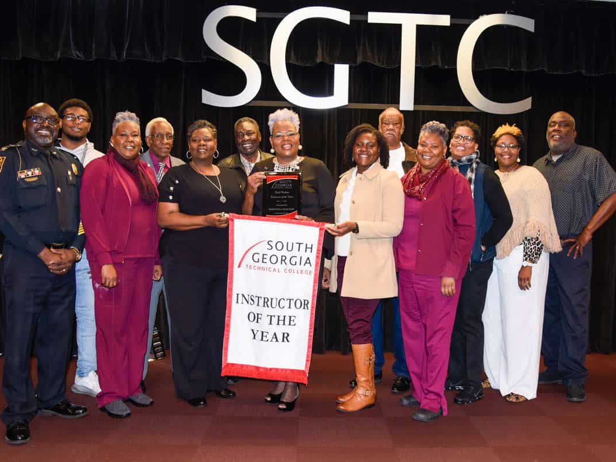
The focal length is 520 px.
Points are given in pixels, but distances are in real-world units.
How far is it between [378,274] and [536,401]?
60.9 inches

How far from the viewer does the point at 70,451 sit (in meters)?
2.72

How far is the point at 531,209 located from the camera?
11.5 ft

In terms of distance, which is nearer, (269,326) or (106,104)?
(269,326)

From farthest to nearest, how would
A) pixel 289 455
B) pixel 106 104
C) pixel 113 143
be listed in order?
pixel 106 104 → pixel 113 143 → pixel 289 455

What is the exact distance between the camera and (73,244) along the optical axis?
10.1ft

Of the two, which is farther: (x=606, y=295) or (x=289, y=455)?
(x=606, y=295)

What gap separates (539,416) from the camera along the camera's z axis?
3.33 meters

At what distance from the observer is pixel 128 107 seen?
192 inches

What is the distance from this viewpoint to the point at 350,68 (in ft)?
16.4

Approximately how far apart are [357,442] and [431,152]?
1.72 meters

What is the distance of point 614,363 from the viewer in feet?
15.7

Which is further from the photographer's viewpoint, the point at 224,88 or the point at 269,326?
the point at 224,88

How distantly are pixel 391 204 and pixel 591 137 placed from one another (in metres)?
3.21

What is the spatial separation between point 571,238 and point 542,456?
1665 mm

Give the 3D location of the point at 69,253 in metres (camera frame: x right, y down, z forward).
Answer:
(-1.37, 0.13, 2.98)

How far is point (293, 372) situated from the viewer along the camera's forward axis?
3.08 meters

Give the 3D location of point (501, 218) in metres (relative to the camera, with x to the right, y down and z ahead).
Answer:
(1.24, -0.08, 3.38)

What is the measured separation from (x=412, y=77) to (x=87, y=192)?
2900 mm

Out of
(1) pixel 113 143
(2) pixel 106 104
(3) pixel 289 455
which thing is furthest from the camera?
(2) pixel 106 104

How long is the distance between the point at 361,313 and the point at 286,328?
1.55ft

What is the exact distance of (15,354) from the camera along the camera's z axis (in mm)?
2881

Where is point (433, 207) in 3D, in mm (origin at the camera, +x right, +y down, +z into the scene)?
(740, -137, 3095)
